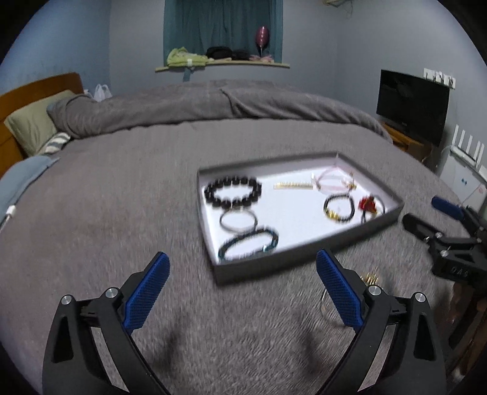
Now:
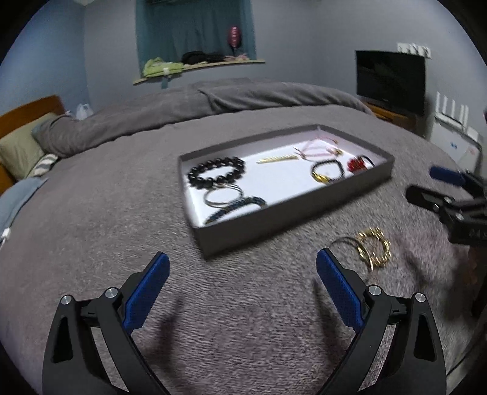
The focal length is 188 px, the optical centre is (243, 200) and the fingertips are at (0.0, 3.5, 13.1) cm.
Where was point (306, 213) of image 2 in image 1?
[313, 254]
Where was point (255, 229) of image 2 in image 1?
[265, 265]
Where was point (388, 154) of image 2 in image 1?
[400, 198]
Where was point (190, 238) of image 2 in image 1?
[204, 261]
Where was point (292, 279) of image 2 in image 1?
[292, 315]
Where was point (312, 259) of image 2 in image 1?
[311, 299]
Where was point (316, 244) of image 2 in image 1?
[316, 286]
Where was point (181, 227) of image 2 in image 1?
[196, 247]
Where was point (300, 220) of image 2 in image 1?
[306, 259]
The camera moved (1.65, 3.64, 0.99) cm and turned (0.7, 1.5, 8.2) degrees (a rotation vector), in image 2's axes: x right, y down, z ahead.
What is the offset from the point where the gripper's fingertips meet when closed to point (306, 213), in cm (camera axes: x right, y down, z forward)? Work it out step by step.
In image 1: (313, 254)
Lens distortion: too large to triangulate
Estimated depth ~ 17.7 cm
Right of the camera ~ 6.2 cm
Down from the camera ~ 1.2 cm
From the fingertips = (right, down, depth) - fingertips = (6.2, 1.2, 17.7) - (0.0, 3.5, 13.1) = (6.2, -2.3, 4.6) cm
Between the fingers? no
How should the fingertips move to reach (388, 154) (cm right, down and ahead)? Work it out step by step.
In image 1: (400, 198)
Lens distortion: too large to triangulate
Estimated depth ~ 22.1 cm
Right of the camera ~ 22.6 cm
Down from the camera ~ -7.3 cm
From the fingertips = (right, down, depth) - fingertips = (22.6, -7.3, 22.1) - (0.0, 3.5, 13.1) = (22.6, -10.8, 9.0) cm
Between the fingers? no
